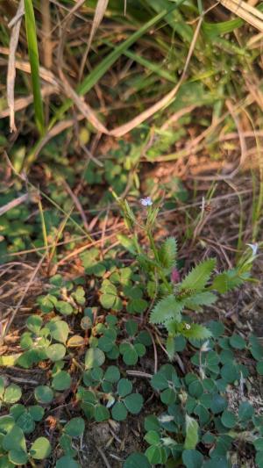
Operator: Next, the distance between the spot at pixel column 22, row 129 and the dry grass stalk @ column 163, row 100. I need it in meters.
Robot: Measured point to point, the spot at pixel column 22, row 129 and the dry grass stalk @ column 163, row 100 are 0.110 meters apart.
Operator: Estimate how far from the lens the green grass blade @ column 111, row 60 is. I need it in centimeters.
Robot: The distance from the camera to the green grass blade @ column 111, row 60 is 50.4 centimeters.
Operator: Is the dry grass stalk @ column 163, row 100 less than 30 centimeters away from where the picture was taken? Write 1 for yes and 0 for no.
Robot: 0
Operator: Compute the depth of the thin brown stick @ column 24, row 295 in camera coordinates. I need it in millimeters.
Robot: The distance from the camera to the thin brown stick @ column 24, row 295 is 469 millimeters.
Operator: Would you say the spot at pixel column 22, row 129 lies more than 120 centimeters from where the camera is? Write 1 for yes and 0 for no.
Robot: 0
